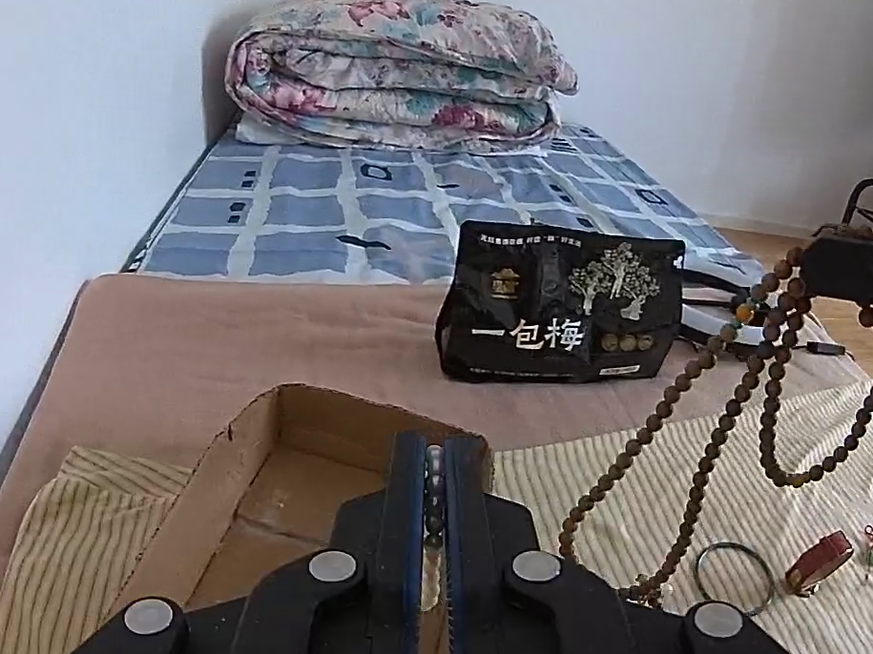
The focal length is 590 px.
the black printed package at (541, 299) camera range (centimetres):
54
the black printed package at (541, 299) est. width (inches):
6
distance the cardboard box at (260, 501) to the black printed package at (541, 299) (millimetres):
306
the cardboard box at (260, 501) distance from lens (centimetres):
39
